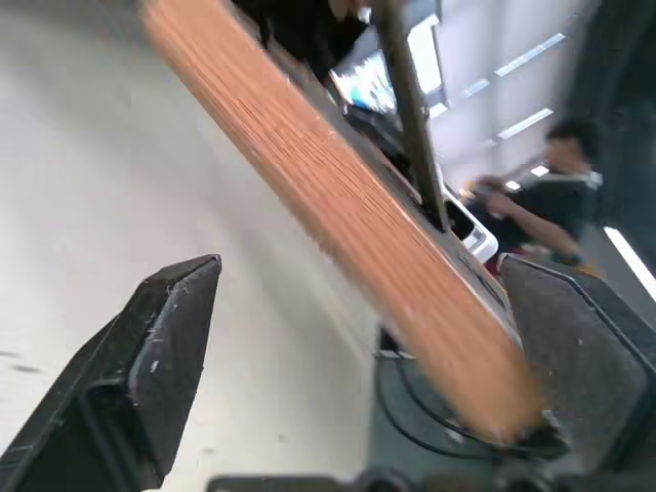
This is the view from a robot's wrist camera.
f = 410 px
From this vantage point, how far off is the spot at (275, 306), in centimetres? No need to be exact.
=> 34
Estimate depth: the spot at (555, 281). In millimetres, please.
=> 80
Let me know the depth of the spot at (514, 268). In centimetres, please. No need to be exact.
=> 10
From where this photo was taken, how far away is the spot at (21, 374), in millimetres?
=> 158
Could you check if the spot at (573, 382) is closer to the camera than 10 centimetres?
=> Yes.
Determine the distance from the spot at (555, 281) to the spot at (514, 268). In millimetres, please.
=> 16
